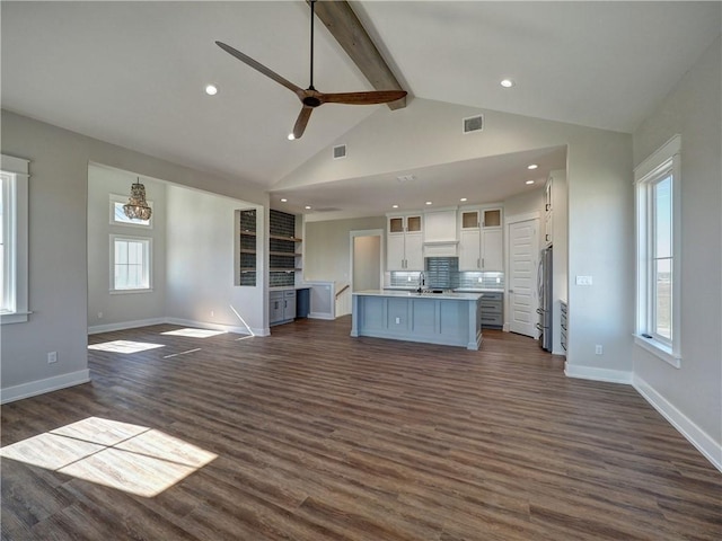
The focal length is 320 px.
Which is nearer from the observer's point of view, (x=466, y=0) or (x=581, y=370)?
(x=466, y=0)

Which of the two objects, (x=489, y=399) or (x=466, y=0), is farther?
(x=489, y=399)

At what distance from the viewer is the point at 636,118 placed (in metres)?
3.44

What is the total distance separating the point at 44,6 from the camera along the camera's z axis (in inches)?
99.3

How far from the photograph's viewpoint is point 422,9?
2.83 m

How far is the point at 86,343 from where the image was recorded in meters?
3.84

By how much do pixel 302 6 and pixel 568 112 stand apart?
121 inches

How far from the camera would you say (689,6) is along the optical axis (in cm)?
212

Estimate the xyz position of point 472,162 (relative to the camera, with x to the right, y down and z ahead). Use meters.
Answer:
(1.58, -1.53, 4.61)

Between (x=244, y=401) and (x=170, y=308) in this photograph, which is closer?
(x=244, y=401)

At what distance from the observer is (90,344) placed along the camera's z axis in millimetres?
5699

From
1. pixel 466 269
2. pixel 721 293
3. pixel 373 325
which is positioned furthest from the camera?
pixel 466 269

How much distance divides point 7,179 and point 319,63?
3.50 meters

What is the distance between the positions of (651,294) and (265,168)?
5638 mm

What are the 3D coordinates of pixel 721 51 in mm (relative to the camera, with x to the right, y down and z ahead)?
(2472, -1505, 2223)

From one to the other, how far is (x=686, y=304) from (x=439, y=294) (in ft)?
11.5

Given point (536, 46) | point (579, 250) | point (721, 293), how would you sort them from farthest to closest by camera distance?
point (579, 250)
point (536, 46)
point (721, 293)

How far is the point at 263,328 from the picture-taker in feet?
21.3

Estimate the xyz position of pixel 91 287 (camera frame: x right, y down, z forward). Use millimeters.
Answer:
(-5521, 359, 6648)

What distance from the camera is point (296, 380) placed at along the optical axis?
389 centimetres

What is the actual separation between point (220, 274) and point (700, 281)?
23.8 ft

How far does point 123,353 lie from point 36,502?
3782 mm

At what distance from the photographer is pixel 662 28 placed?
232 centimetres
